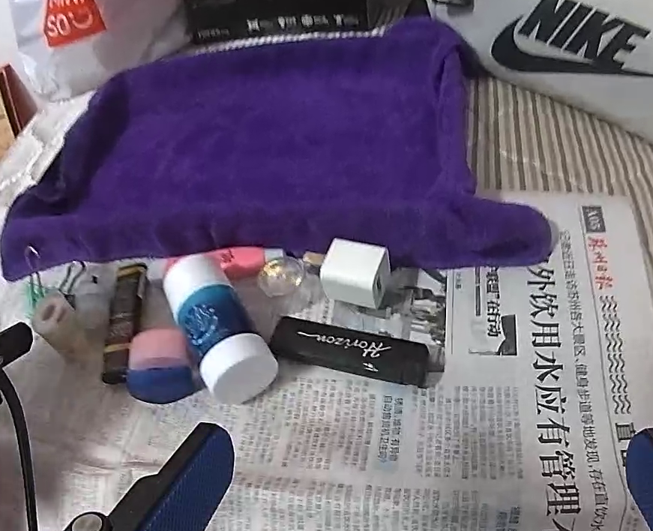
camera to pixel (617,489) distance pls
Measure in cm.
15.3 centimeters
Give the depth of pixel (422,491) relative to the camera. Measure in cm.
17.5 centimeters
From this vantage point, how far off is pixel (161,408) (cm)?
22.7 centimeters
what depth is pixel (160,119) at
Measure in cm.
39.6 centimeters
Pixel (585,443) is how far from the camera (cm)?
17.1 centimeters
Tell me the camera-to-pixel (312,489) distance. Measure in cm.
18.3 centimeters
